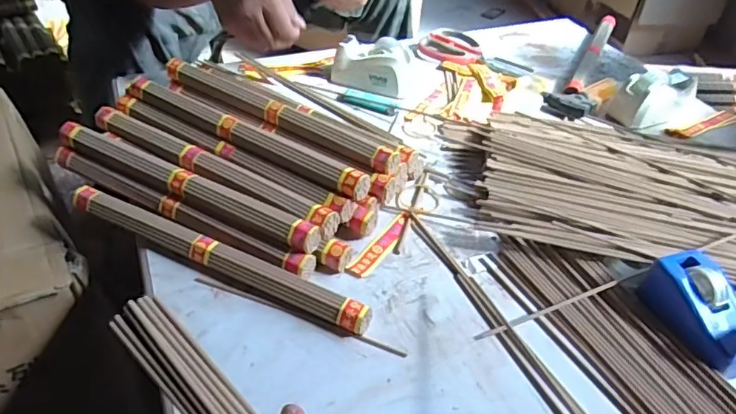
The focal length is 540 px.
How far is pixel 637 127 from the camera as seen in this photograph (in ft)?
2.345

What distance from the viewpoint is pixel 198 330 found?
450 mm

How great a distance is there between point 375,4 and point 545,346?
81.3cm

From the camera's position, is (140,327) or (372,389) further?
(372,389)

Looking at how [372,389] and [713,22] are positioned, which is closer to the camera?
[372,389]

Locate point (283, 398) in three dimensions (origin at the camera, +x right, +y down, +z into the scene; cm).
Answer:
(-6.4, 14.6, 41.1)

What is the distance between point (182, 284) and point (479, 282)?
272 millimetres

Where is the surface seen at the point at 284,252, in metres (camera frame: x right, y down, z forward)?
(-0.076, 0.041, 0.493)

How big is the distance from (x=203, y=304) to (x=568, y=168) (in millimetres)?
408

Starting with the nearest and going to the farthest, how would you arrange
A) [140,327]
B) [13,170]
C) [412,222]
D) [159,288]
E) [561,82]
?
[140,327] < [159,288] < [412,222] < [13,170] < [561,82]

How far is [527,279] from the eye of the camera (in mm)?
511

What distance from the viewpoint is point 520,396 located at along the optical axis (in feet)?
1.387

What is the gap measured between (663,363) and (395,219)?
0.270 meters

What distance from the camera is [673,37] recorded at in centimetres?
180.8

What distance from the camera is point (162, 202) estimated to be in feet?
1.741

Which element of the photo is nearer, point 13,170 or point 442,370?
point 442,370

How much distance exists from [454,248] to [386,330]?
0.403ft

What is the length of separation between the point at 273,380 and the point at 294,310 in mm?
65

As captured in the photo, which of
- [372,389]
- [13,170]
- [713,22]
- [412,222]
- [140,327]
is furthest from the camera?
[713,22]

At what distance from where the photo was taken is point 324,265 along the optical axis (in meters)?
0.502

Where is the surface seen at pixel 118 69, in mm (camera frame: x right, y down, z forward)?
(-366, -201, 795)

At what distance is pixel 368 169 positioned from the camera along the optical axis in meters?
0.557

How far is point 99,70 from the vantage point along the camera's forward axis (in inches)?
31.16
